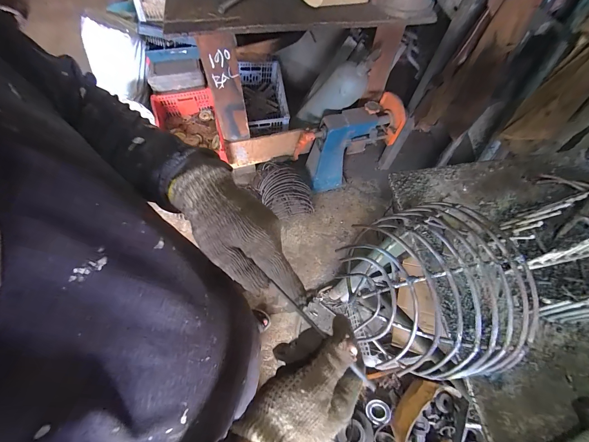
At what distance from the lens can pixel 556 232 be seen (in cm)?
45.4

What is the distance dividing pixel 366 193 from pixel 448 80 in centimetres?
67.6

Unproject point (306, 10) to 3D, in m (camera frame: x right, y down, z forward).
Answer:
(0.040, -0.699, 0.901)

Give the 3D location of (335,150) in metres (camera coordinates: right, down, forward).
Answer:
(0.200, -0.340, 1.310)

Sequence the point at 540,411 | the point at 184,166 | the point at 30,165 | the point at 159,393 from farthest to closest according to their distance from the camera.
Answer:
the point at 540,411
the point at 184,166
the point at 159,393
the point at 30,165

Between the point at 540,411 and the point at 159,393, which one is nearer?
the point at 159,393

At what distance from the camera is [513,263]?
1.046ft

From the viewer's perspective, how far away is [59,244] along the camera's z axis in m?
0.164

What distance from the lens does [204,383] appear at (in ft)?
0.794

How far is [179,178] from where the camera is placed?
0.275 metres

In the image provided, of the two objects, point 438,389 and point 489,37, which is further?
point 438,389

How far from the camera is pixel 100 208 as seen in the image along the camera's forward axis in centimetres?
19.7

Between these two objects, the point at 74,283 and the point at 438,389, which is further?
the point at 438,389

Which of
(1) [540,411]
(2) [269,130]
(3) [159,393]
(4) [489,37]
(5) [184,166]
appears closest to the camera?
(3) [159,393]

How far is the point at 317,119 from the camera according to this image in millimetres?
1307

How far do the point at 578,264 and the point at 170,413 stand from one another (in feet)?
1.968

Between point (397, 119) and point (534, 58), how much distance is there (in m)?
0.492

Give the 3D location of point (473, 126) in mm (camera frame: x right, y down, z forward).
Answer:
(923, -485, 1398)

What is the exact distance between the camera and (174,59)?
4.460ft

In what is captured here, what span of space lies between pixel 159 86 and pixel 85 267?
1.503 m

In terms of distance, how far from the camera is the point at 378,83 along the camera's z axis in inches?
47.11

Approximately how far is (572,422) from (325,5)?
114.2 cm

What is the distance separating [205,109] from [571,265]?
153.1 cm
